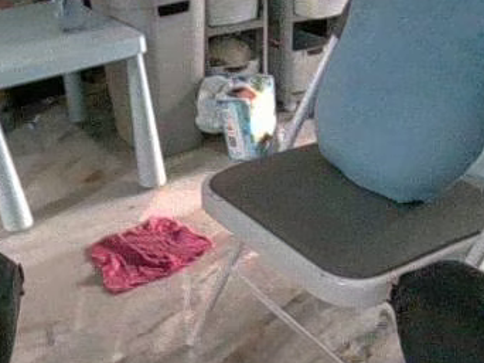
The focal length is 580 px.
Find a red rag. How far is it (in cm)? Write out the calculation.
Pixel: (147, 250)
Opposite edges: (97, 273), (195, 232)
Size in the image = sqrt((195 - 97)^2 + (273 - 232)^2) = 106 px
Real size ≈ 27.4 cm
Distance from the camera = focal length * real size / size in the image = 580 * 27.4 / 106 = 149.9 cm
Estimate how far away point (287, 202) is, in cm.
84.8
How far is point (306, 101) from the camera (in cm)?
98.7
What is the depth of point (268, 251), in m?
0.796
